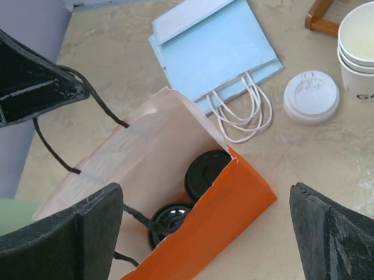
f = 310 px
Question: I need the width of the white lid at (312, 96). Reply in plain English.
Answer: I'd say 3.5 in.

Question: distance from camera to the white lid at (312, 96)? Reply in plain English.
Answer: Depth: 19.8 in.

